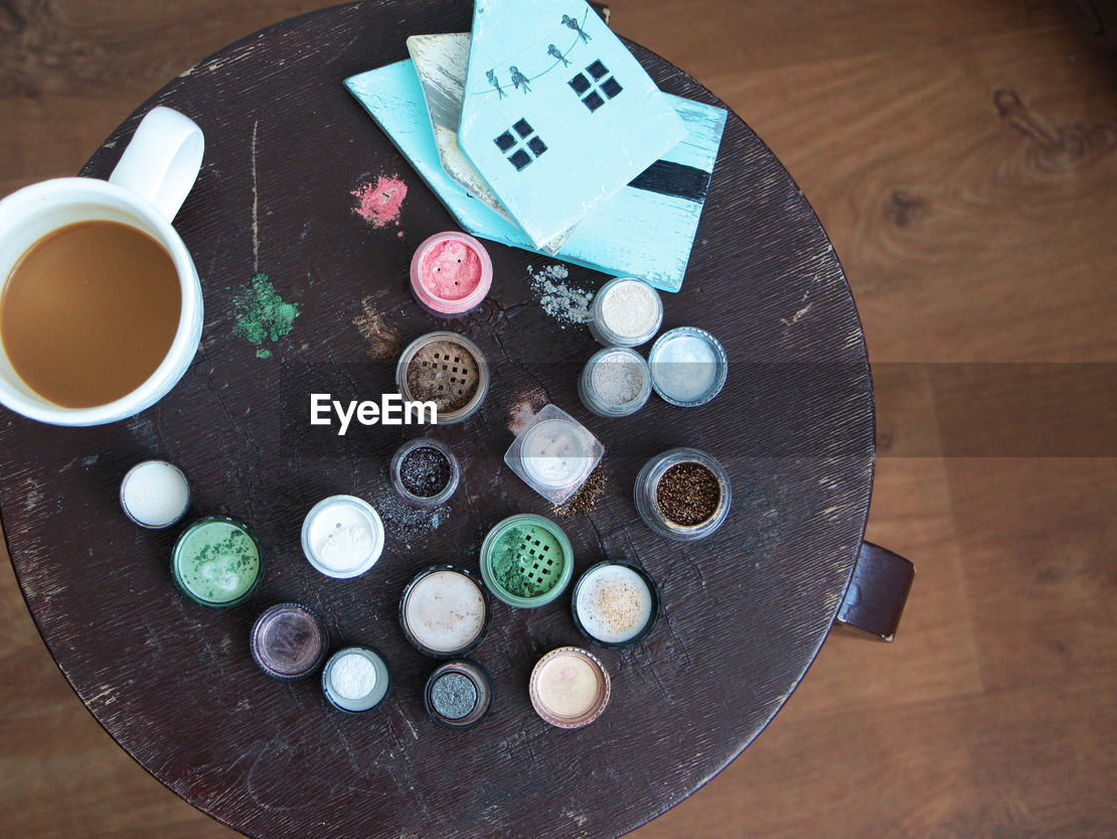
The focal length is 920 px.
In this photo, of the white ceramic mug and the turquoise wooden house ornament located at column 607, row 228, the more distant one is the turquoise wooden house ornament.
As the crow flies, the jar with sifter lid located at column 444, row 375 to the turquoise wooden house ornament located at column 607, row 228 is 7.8 cm.
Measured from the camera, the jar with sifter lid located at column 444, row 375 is 32.0 cm away.
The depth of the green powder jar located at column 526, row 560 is 31.6 cm.
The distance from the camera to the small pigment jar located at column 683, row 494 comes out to 31.5 cm.
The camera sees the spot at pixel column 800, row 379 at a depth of 32.6 cm.
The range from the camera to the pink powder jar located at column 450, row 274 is 32.2 cm.
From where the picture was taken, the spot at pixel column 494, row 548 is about 31.4 cm away.
